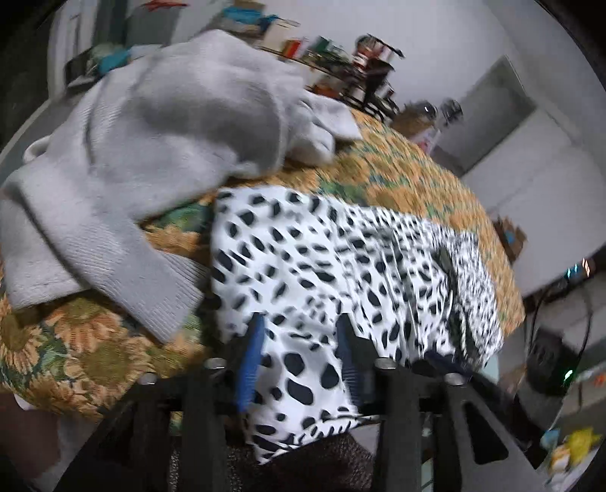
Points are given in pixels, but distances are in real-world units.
The distance separating point <220, 184> and point <153, 378> is roughly 0.193 meters.
Checking point <209, 324> against point <239, 402>, the one with less depth is point <239, 402>.
Between point <264, 411> and point <176, 211>, the nearer to the camera turns out to be point <264, 411>.
From the camera's viewpoint, the farther of point <361, 61> and point <153, 378> is point <361, 61>.
The scene depth at point <220, 184> is 0.217 meters.
The direct distance between point <176, 211> and point <209, 324> works out to 0.107 meters.
